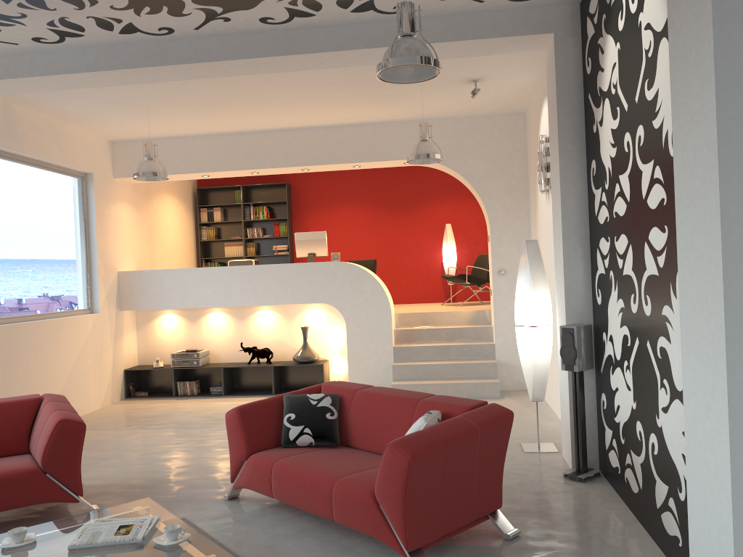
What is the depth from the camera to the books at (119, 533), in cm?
323.2
